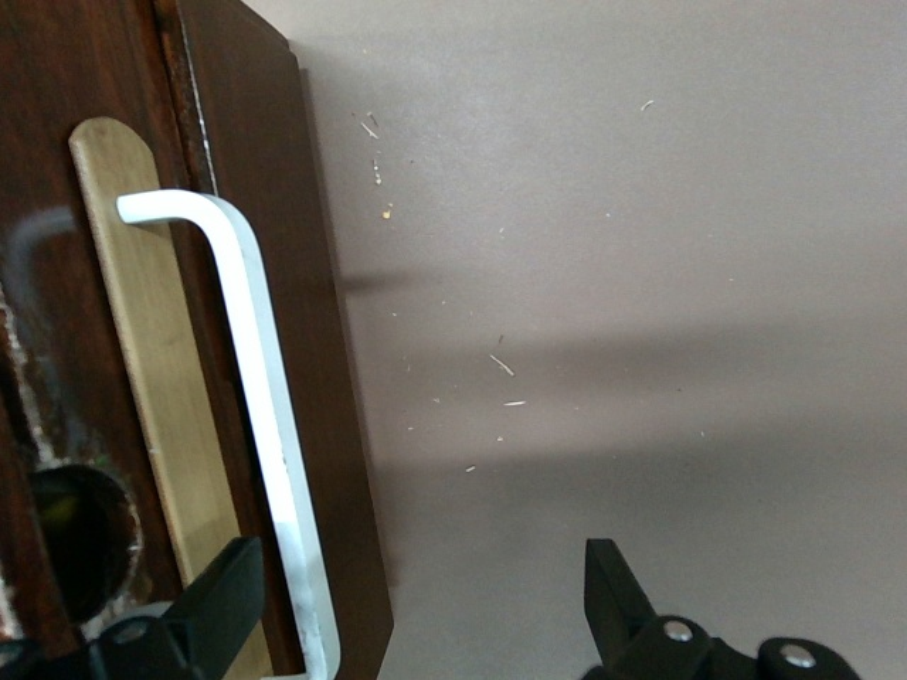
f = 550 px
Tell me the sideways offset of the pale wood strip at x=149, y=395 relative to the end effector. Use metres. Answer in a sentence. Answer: To be in line with the pale wood strip at x=149, y=395, the fingertips should slide 0.073 m left.
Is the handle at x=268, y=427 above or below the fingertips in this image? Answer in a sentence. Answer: In the image, the handle at x=268, y=427 is above the fingertips.
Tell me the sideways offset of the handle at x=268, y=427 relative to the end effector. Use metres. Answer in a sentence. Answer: To be in line with the handle at x=268, y=427, the fingertips should slide 0.044 m left.
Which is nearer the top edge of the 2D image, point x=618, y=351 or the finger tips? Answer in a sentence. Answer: Point x=618, y=351 is nearer the top of the 2D image than the finger tips.
